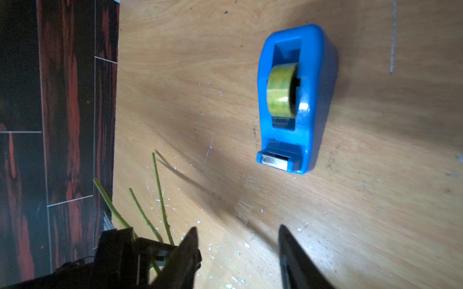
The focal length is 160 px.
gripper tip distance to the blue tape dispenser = 0.096 m
